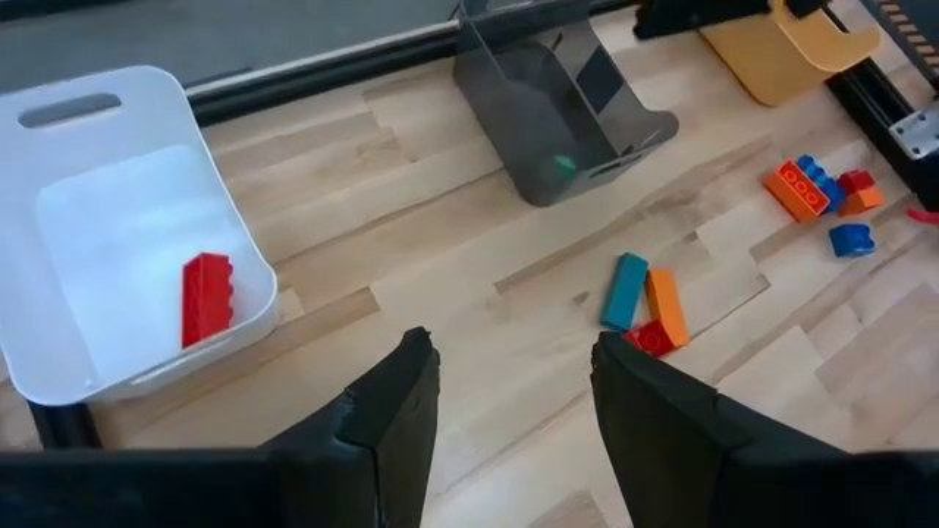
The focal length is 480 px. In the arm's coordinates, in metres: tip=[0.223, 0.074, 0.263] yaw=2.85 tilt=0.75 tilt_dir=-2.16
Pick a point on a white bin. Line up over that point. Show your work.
White bin: at (115, 200)
Spot straight below the gripper: (392, 419)
Gap right in the image ~ -0.221 m
Gap up in the image ~ 0.155 m
Image right, in the arm's axes = (cos(yaw), sin(yaw)) = (cos(2.85), sin(2.85)) = (-0.958, 0.287)
Image up, in the arm's axes = (-sin(yaw), cos(yaw)) = (-0.287, -0.958)
Move = gap right * image right + gap up * image up = -0.221 * (-0.958, 0.287) + 0.155 * (-0.287, -0.958) = (0.167, -0.212) m
Target = tip + move = (0.223, 0.074) + (0.167, -0.212) = (0.390, -0.138) m
Distance to move = sqrt(0.167**2 + (-0.212)**2) = 0.270 m
Lined up before moving (within 0.02 m)? 0.270 >= 0.02, so no
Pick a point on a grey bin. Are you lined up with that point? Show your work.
Grey bin: at (572, 129)
Spot straight below the gripper: (392, 419)
Gap right in the image ~ 0.166 m
Gap up in the image ~ 0.287 m
Image right, in the arm's axes = (cos(yaw), sin(yaw)) = (cos(2.85), sin(2.85)) = (-0.958, 0.287)
Image up, in the arm's axes = (-sin(yaw), cos(yaw)) = (-0.287, -0.958)
Move = gap right * image right + gap up * image up = 0.166 * (-0.958, 0.287) + 0.287 * (-0.287, -0.958) = (-0.241, -0.227) m
Target = tip + move = (0.223, 0.074) + (-0.241, -0.227) = (-0.018, -0.153) m
Distance to move = sqrt((-0.241)**2 + (-0.227)**2) = 0.331 m
Lined up (within 0.02 m)? 0.331 >= 0.02, so no
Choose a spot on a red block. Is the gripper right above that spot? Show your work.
Red block: at (207, 272)
Spot straight below the gripper: (392, 419)
Gap right in the image ~ -0.136 m
Gap up in the image ~ 0.092 m
Image right, in the arm's axes = (cos(yaw), sin(yaw)) = (cos(2.85), sin(2.85)) = (-0.958, 0.287)
Image up, in the arm's axes = (-sin(yaw), cos(yaw)) = (-0.287, -0.958)
Move = gap right * image right + gap up * image up = -0.136 * (-0.958, 0.287) + 0.092 * (-0.287, -0.958) = (0.104, -0.127) m
Target = tip + move = (0.223, 0.074) + (0.104, -0.127) = (0.327, -0.053) m
Distance to move = sqrt(0.104**2 + (-0.127)**2) = 0.164 m
Lined up (within 0.02 m)? 0.164 >= 0.02, so no
